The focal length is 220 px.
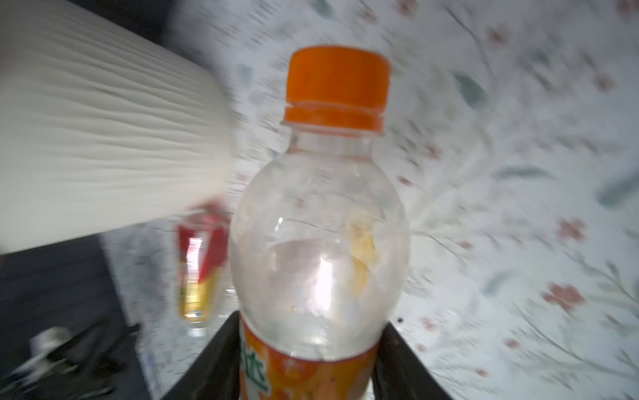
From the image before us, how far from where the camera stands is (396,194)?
217 mm

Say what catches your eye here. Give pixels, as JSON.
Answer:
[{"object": "orange-capped bottle", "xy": [319, 242]}]

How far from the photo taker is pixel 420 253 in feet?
0.695

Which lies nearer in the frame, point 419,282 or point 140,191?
point 419,282

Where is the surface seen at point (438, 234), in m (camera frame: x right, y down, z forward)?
(0.118, 0.033, 0.202)

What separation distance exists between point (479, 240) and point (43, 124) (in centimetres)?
35.0

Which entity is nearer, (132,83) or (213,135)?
(132,83)

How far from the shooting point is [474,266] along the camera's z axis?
19.0 cm

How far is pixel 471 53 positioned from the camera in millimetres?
178

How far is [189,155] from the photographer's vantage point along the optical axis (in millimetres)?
273

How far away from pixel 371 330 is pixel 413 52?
0.219 meters

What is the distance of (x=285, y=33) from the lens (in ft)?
0.885

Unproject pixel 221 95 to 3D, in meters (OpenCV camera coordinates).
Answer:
(-0.123, -0.132, 0.319)

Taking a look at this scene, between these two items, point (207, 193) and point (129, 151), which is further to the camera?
point (207, 193)

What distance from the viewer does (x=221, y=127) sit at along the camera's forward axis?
306 mm

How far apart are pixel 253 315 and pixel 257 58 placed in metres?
0.312

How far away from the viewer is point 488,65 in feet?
0.566

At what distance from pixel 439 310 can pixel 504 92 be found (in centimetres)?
17.9
